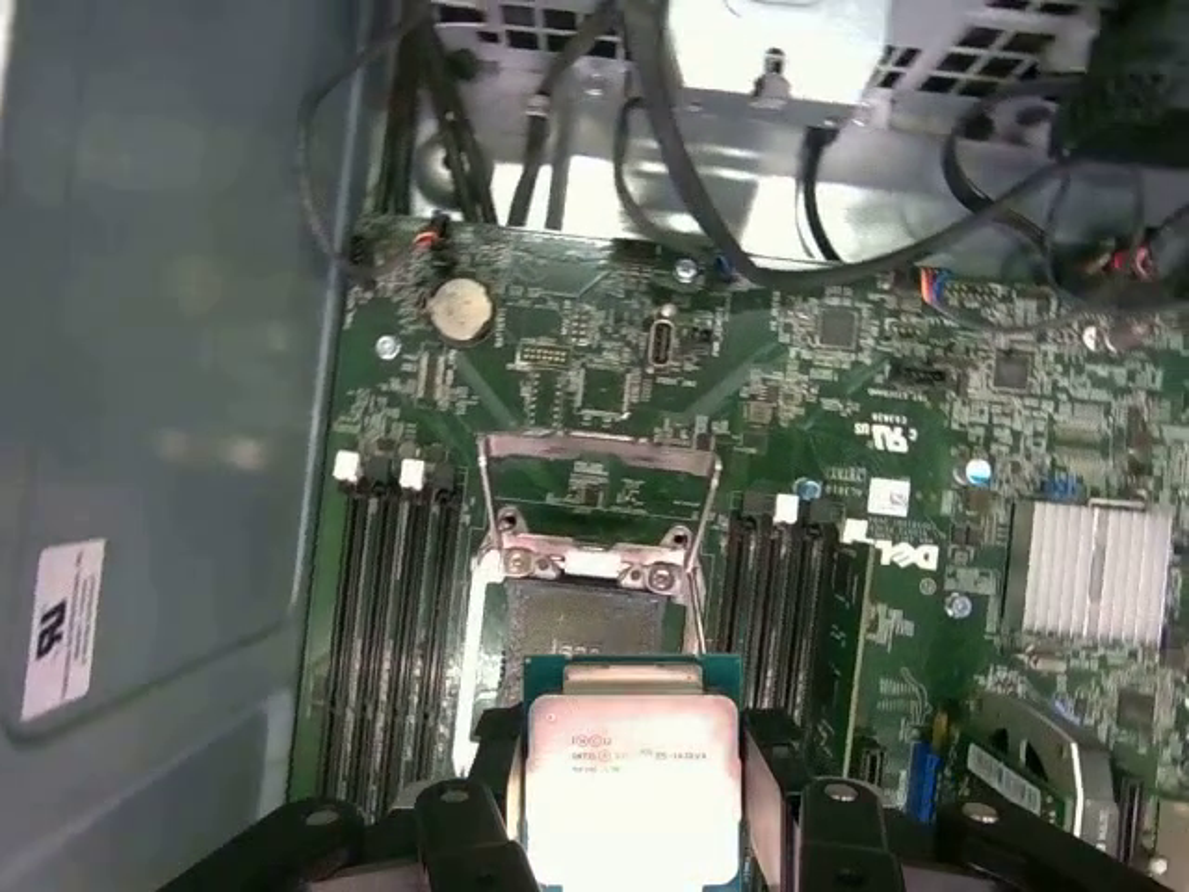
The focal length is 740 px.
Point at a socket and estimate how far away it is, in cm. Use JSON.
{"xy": [586, 623], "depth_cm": 23.7}
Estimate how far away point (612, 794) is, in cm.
14.2
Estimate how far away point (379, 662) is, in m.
0.24
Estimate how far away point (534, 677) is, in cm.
14.8
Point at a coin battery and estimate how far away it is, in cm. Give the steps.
Location: (459, 309)
Opposite edges: (446, 280), (475, 338)
Size in pixels = √((475 − 446)² + (338 − 280)²) = 65 px
Physical size ≈ 2.1 cm
Distance from the camera = focal length × physical size / size in pixels = 740 × 2.1 / 65 = 23.9 cm
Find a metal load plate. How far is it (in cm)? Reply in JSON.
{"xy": [599, 487], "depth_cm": 24.3}
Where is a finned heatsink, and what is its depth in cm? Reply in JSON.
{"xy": [1095, 578], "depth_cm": 23.1}
